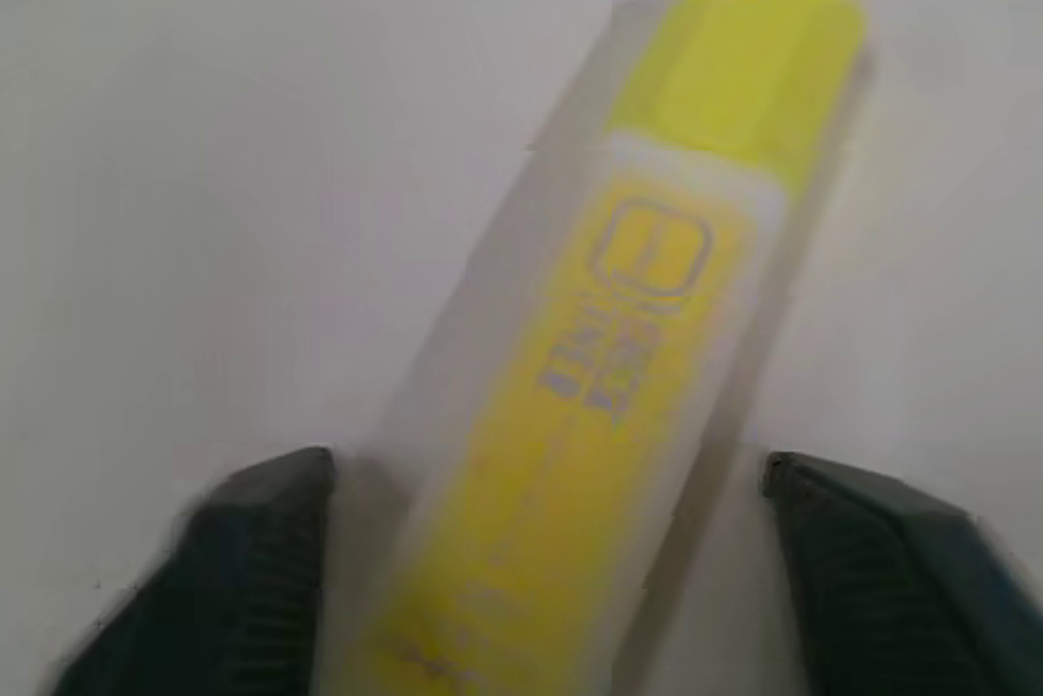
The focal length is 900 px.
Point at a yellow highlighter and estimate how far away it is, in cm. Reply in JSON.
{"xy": [469, 690], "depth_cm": 8.1}
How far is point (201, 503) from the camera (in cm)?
7.9
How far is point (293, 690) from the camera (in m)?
0.078
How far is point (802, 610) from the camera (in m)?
0.087
